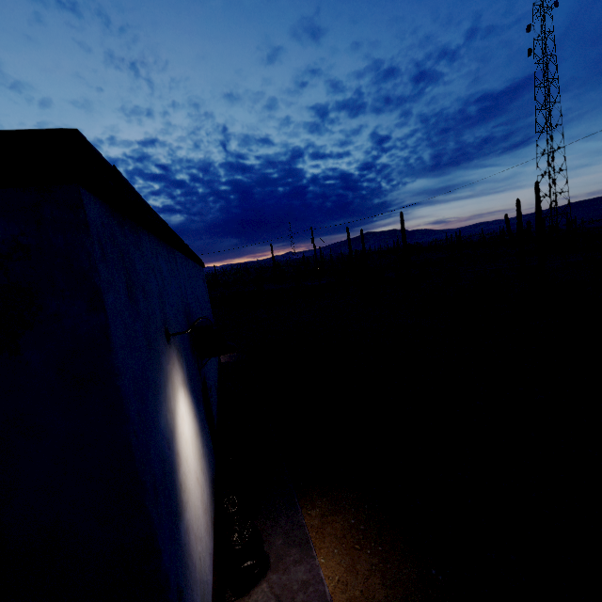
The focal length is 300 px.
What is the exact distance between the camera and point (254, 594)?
3967 millimetres

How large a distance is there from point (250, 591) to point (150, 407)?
3528 mm

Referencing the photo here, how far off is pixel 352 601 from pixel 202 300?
8366 mm

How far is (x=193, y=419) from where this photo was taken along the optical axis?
4.11 metres

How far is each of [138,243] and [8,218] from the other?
124 centimetres

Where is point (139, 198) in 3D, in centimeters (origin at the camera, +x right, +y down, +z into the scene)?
(-153, -97, 285)

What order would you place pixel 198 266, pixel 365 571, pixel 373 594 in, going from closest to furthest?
pixel 373 594, pixel 365 571, pixel 198 266

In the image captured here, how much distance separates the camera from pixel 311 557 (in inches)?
171

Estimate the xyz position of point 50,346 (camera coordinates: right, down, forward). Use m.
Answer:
(-1.45, 0.26, 1.74)

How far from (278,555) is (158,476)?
342 cm

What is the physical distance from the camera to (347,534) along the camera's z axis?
15.3 ft

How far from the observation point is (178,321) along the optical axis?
14.3 ft

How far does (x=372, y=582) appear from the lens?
390 cm

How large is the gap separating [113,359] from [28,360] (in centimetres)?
43

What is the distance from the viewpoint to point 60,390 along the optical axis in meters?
1.76

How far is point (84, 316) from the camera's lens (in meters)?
1.77

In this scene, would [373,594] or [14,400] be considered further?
[373,594]

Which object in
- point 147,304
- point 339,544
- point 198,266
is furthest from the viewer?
point 198,266

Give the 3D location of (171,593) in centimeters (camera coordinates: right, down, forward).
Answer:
(-87, 197, 203)

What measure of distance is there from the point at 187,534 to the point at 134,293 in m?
2.21

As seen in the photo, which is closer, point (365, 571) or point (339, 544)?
point (365, 571)

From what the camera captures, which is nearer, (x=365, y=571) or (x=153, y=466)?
(x=153, y=466)

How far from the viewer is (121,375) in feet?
6.09
